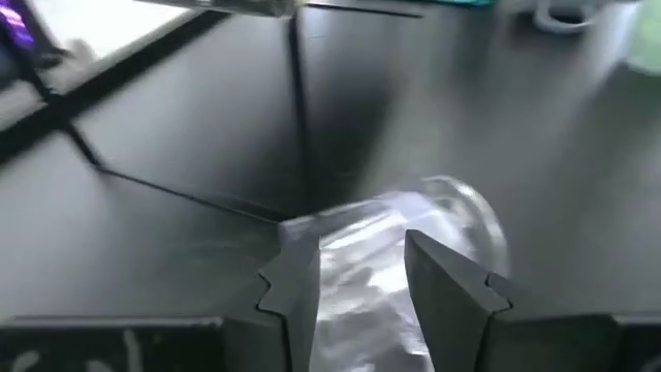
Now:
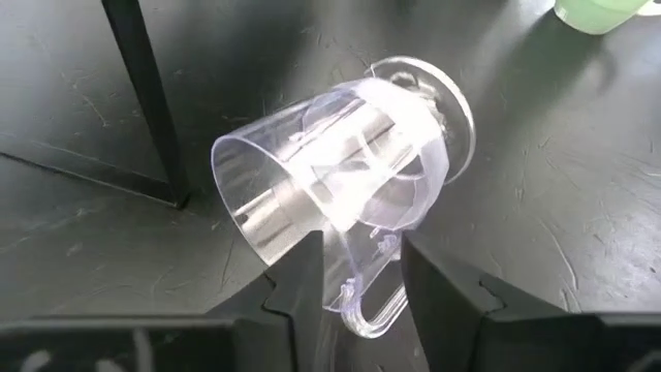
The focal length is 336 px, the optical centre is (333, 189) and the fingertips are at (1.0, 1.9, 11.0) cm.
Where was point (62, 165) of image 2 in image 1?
[238, 208]
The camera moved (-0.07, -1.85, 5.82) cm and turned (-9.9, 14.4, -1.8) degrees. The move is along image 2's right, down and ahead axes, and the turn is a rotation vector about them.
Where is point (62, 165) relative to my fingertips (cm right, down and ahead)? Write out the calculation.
Match in image 1: (238, 208)
Lens distortion: small
Corrected for the turn = (238, 208) rotated by (9.9, -14.4, 1.8) degrees = (137, 143)
Parallax in x = 137 − 62 = 75 px
Pixels from centre = 137 − 333 = -196 px
Depth = (focal length × move right − pixels from centre × move ahead) ÷ parallax = (336 × (-0.07) − (-196) × 5.82) ÷ 75 = (-23.52 − (-1140.72)) ÷ 75 = 1117.2 ÷ 75 = 14.9 cm
Right of the camera ≈ -12.2 cm
Down from the camera ≈ -1.1 cm
From the fingertips = (right, down, depth) − fingertips = (-12.2, -1.1, 14.9) − (1.0, 1.9, 11.0) = (-13.2, -3.0, 3.9) cm
Would closing now pinch that exact spot? no
